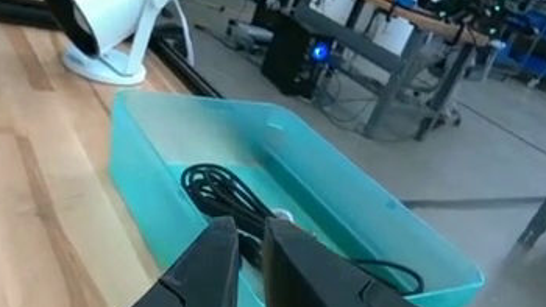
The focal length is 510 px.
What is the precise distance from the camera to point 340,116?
3.716 m

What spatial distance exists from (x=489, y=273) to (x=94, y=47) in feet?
7.746

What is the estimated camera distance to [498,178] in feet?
12.335

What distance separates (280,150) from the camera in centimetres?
50.8

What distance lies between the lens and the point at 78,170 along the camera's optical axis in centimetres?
40.1

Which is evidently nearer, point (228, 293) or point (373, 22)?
point (228, 293)

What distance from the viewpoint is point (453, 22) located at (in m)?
3.418

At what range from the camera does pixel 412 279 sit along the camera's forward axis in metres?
0.384

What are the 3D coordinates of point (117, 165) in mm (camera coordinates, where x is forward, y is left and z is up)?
(400, 126, -10)

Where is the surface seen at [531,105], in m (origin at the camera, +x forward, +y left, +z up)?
(5.582, -2.638, 0.498)

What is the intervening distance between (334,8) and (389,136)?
1.023 m

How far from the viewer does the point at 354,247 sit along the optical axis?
0.431 meters

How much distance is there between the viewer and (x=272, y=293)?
96mm

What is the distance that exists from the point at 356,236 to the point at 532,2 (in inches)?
227.29

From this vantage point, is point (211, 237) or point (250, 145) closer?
point (211, 237)

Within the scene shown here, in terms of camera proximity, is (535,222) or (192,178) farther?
(535,222)

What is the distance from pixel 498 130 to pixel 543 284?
2.633 meters

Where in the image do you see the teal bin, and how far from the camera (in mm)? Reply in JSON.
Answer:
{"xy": [354, 200], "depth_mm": 440}
